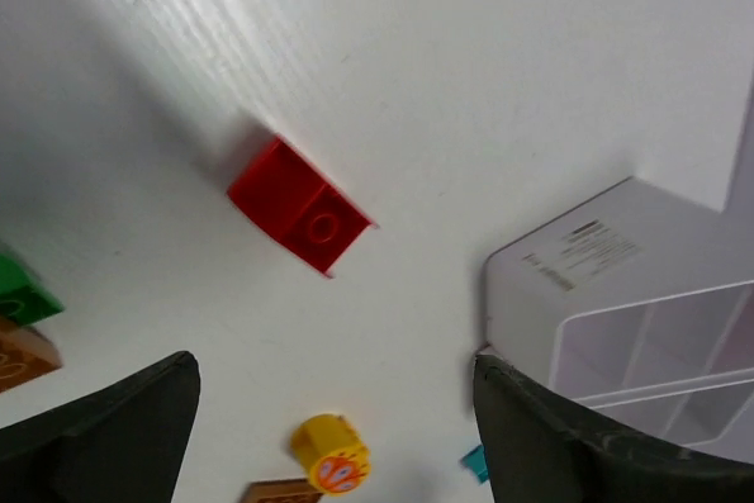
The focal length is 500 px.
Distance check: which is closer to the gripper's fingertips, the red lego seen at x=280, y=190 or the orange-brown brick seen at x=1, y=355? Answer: The red lego
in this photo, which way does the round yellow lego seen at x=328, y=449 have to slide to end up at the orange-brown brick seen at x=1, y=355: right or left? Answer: Left
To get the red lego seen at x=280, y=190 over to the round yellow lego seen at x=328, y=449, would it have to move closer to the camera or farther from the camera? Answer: Farther
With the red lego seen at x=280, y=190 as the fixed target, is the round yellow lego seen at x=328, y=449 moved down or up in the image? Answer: Up
